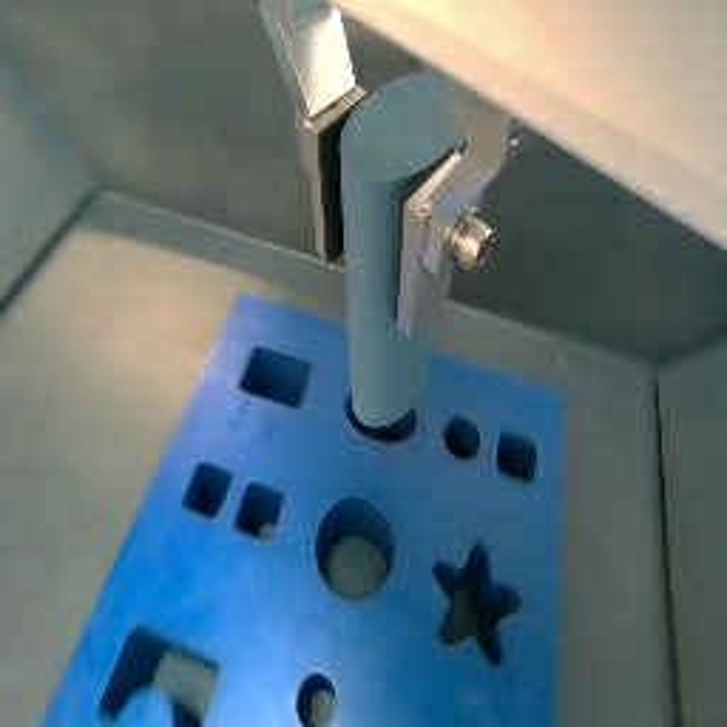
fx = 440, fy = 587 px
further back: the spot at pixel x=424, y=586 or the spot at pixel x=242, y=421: The spot at pixel x=242, y=421
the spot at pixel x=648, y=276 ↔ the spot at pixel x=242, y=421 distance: 297 mm
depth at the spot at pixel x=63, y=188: 429 mm
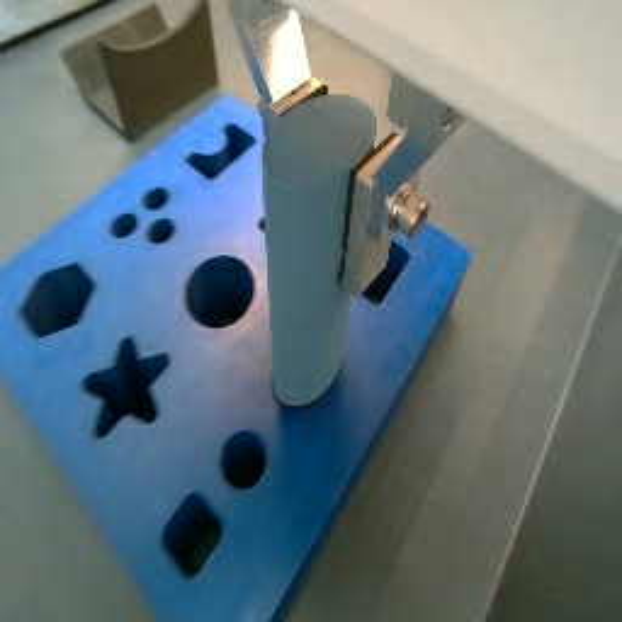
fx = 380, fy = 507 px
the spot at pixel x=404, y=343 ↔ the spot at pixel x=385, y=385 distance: 24 mm
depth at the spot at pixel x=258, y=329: 220 mm
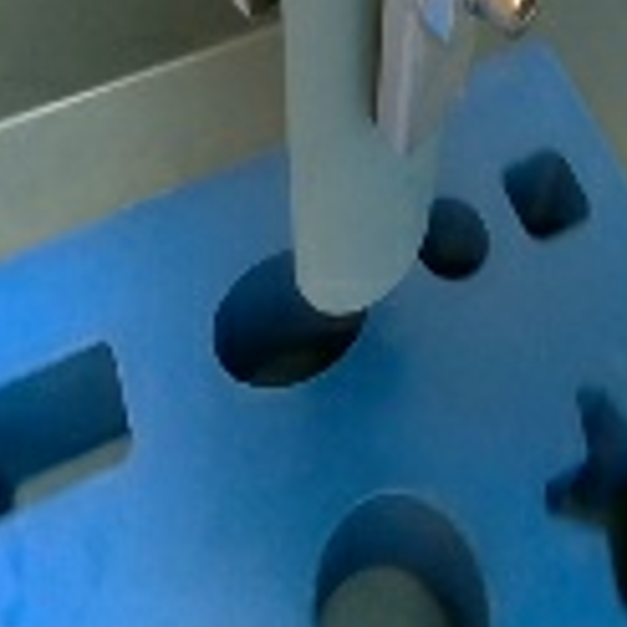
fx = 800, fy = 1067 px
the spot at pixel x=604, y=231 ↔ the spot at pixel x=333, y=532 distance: 107 mm
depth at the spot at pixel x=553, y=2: 344 mm
